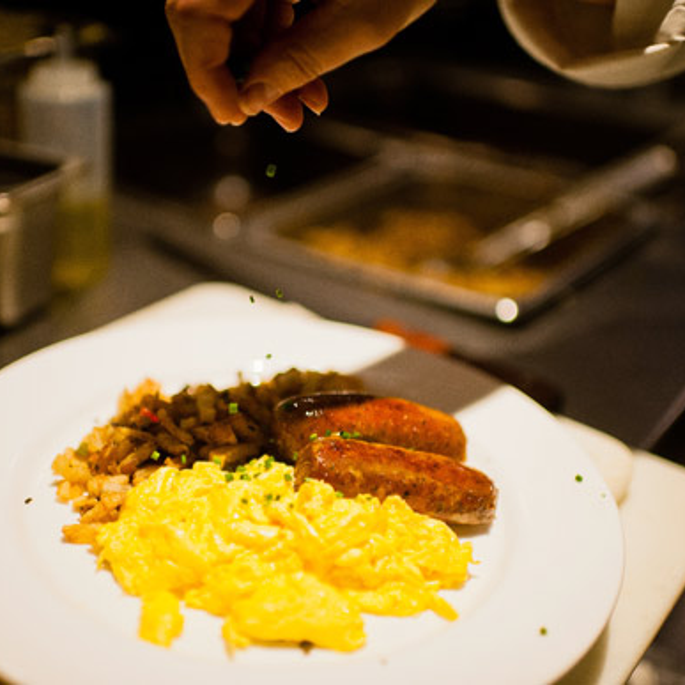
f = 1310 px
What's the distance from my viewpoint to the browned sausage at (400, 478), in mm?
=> 582 mm or so.
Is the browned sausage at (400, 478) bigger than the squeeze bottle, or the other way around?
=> The bigger one is the squeeze bottle.
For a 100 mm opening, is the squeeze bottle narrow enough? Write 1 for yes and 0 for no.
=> 1
